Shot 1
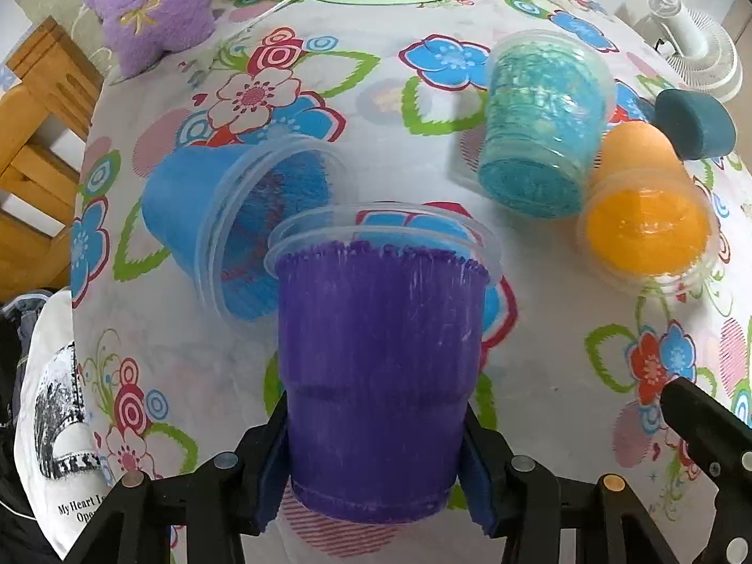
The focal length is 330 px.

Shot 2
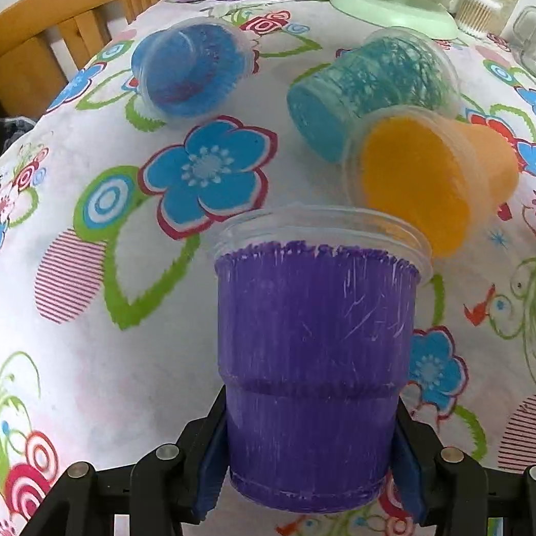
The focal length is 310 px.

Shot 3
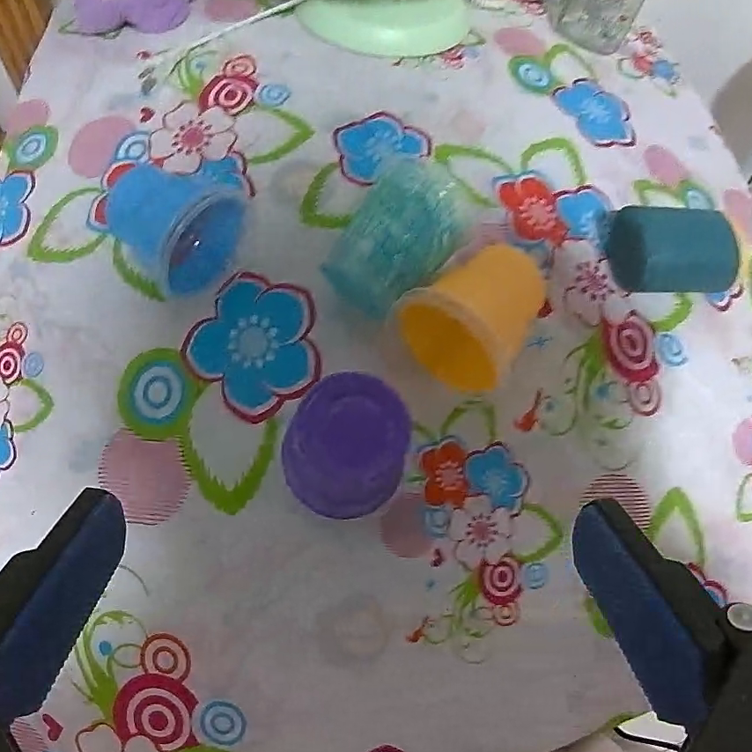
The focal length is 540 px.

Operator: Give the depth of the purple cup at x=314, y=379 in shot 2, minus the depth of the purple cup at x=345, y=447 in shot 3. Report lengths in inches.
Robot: -6.2 in
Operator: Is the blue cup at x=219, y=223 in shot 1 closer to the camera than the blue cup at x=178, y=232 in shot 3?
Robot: yep
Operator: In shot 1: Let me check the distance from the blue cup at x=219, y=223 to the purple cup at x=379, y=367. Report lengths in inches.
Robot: 2.3 in
